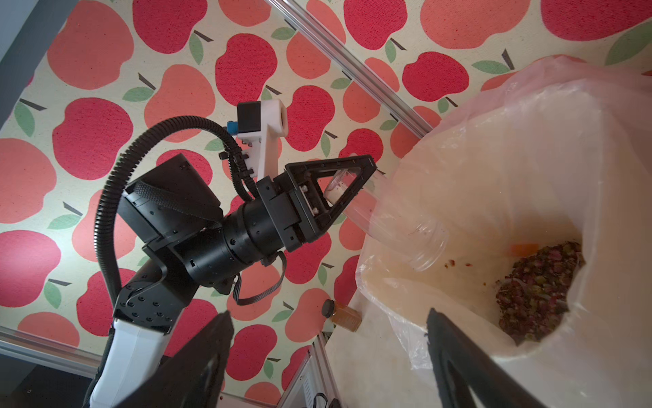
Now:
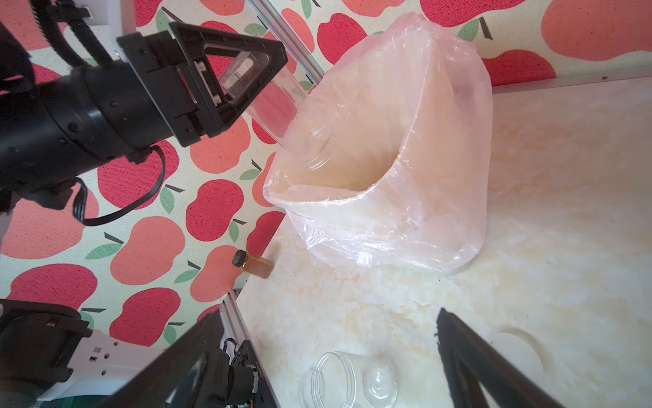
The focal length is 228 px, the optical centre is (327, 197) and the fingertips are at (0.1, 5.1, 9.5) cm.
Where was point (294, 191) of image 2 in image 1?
[391, 287]
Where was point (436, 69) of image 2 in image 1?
[619, 162]
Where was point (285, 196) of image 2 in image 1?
[380, 292]
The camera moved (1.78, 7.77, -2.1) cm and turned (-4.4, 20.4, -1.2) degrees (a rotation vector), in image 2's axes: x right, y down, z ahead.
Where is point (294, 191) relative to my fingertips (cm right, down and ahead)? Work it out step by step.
In image 1: (391, 287)
Lens distortion: small, but non-square pixels can throw off triangulation
Estimated depth ≈ 26.6 cm
Right of the camera = (x - centre x) * depth / focal length = (294 - 327) * 26.6 / 228 = -3.9 cm
Down from the camera = (y - centre y) * depth / focal length = (191 - 197) * 26.6 / 228 = -0.7 cm
From the fingertips = (right, down, depth) - fingertips = (-3.9, -0.7, 26.6) - (0.1, 5.1, 9.5) = (-4.0, -5.8, 17.1) cm
Between the fingers? no
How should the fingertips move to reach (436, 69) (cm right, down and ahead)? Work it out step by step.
In image 1: (619, 162)
Lens distortion: small, but non-square pixels can throw off triangulation
Estimated depth ≈ 20.5 cm
Right of the camera ≈ 9.7 cm
Down from the camera ≈ -10.6 cm
From the fingertips = (right, down, depth) - fingertips = (9.7, -10.6, 20.5) - (0.1, 5.1, 9.5) = (9.6, -15.7, 11.0) cm
Between the fingers? no
